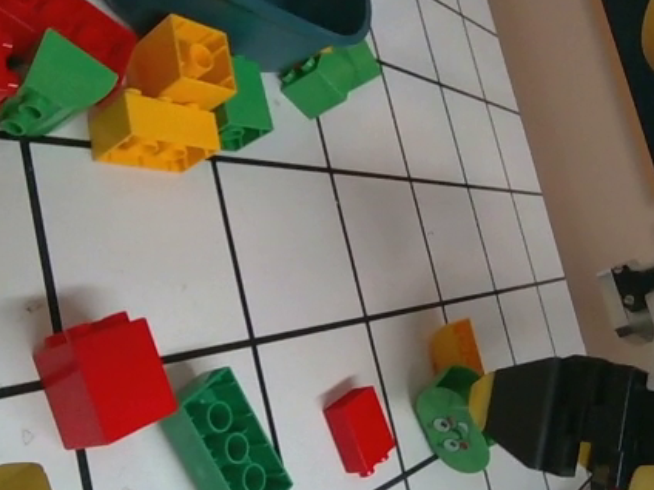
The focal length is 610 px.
Q: How long would a straight line from the small red brick at column 360, row 427 to the green brick at column 224, row 447 be in cm?
A: 10.1
Q: Give me the depth of the green brick at column 224, row 447. Measure in cm.
A: 25.3
Q: Verify: the spot at pixel column 151, row 239 has smaller depth from the camera than the small red brick at column 360, row 427. Reply YES or NO.
A: YES.
Q: Range to the spot at pixel column 74, row 355 in cm?
A: 20.9
